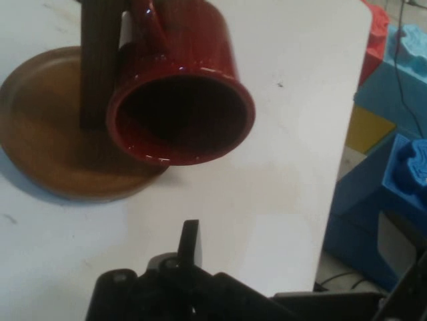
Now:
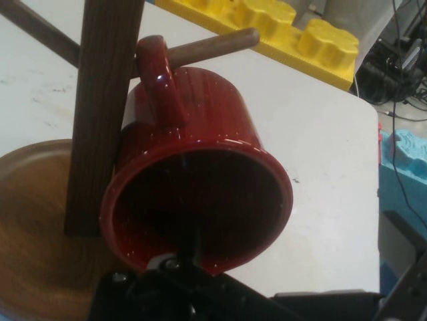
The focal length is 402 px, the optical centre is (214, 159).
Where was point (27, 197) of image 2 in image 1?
[48, 98]
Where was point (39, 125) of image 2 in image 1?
[51, 30]
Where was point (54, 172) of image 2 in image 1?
[68, 76]
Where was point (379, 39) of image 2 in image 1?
out of view
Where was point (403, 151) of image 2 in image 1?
[406, 48]
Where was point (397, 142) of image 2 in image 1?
[402, 38]
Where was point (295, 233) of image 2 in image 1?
[271, 131]
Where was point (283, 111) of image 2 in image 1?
[278, 14]
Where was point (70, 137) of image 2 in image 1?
[79, 44]
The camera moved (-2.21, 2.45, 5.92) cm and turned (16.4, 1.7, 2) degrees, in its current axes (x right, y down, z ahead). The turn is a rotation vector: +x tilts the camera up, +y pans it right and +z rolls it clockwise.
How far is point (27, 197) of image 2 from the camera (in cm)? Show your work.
Same point in image 1: (48, 98)
Lens distortion: small
With the camera's turn undone = (48, 98) rotated by (-16.4, -1.7, -2) degrees = (34, 220)
Disparity in y = 220 − 197 = 23 px
Pixels from centre = 220 − 159 = 61 px
Depth = (focal length × move down − pixels from centre × move ahead) ÷ disparity = (402 × 2.45 − 61 × 5.92) ÷ 23 = (984.9 − 361.12) ÷ 23 = 623.78 ÷ 23 = 27.1 cm
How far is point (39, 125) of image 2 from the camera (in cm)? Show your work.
Same point in image 1: (51, 30)
Lens distortion: small
With the camera's turn undone = (51, 30) rotated by (-16.4, -1.7, -2) degrees = (42, 154)
Disparity in y = 154 − 125 = 29 px
Pixels from centre = 154 − 159 = -5 px
Depth = (focal length × move down − pixels from centre × move ahead) ÷ disparity = (402 × 2.45 − (-5) × 5.92) ÷ 29 = (984.9 − (-29.6)) ÷ 29 = 1014.5 ÷ 29 = 35.0 cm
